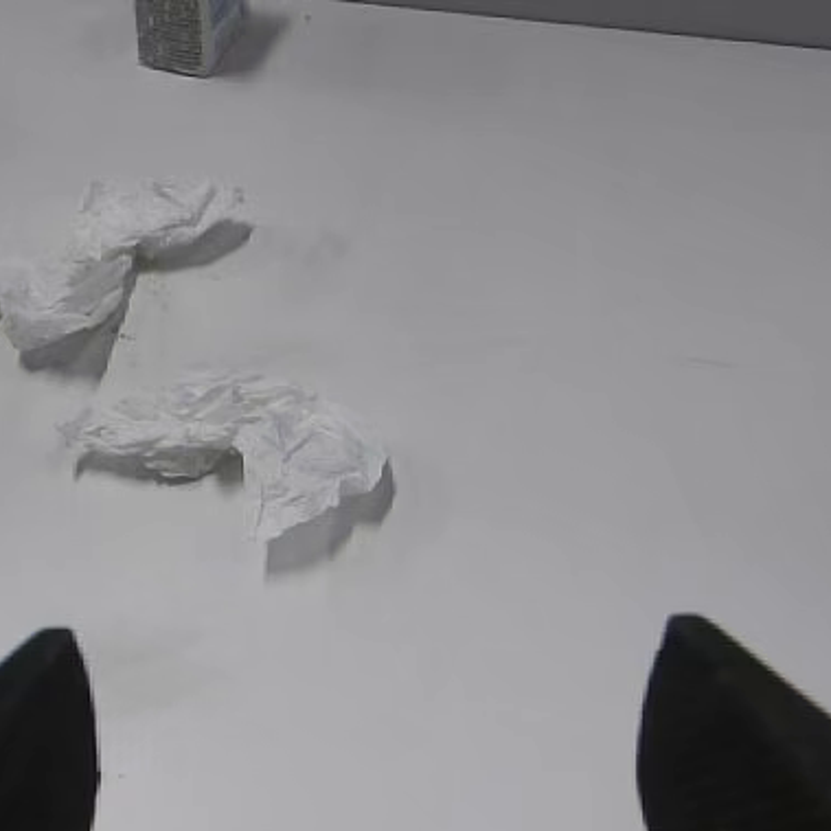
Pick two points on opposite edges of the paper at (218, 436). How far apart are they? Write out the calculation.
Actual span ≈ 10.0 cm
Endpoints: (123, 396), (355, 494)
Span in pixels = √((355 - 123)² + (494 - 396)²) = 252 px
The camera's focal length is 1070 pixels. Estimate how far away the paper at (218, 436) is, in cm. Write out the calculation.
Distance = focal length × actual span / span in pixels = 1070 × 10.0 / 252 = 42.5 cm
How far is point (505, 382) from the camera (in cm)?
44.4
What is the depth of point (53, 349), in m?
0.45
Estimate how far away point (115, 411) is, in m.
0.42
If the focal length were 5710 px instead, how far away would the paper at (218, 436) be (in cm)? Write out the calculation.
Distance = focal length × actual span / span in pixels = 5710 × 10.0 / 252 = 226.6 cm
